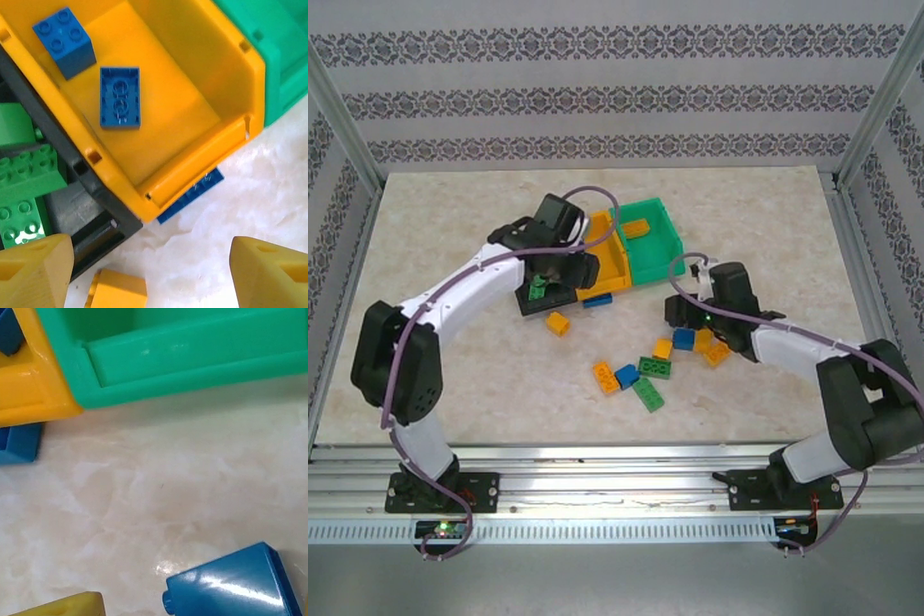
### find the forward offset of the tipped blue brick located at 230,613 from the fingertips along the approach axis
0.8 inches in the pointing direction.

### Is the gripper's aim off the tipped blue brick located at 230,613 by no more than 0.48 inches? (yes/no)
No

